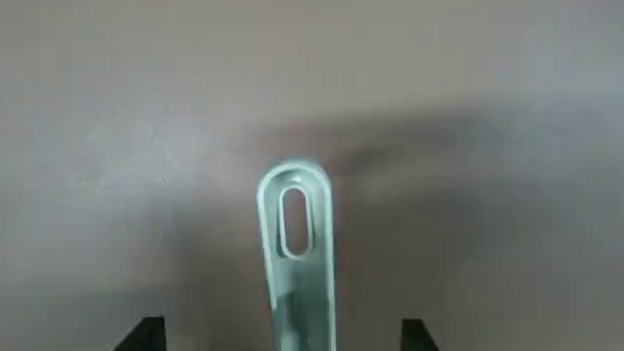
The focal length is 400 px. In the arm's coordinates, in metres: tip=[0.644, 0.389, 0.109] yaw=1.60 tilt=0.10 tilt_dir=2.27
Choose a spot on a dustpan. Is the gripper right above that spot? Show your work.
Dustpan: pixel (302, 282)
Spot straight below the gripper: (285, 294)
Gap right in the picture ≈ 0.008 m
Gap up in the picture ≈ 0.007 m
Picture right, in the arm's axes = (cos(yaw), sin(yaw)) = (cos(1.60), sin(1.60)) = (-0.029, 1.000)
Picture up, in the arm's axes = (-sin(yaw), cos(yaw)) = (-1.000, -0.029)
Move = gap right × picture right + gap up × picture up = 0.008 × (-0.029, 1.000) + 0.007 × (-1.000, -0.029) = (-0.007, 0.008) m
New position = tip + move = (0.644, 0.389) + (-0.007, 0.008) = (0.637, 0.397) m
Length of the move = √((-0.007)² + 0.008²) = 0.011 m
Lined up (within 0.02 m)? 0.011 < 0.02, so yes
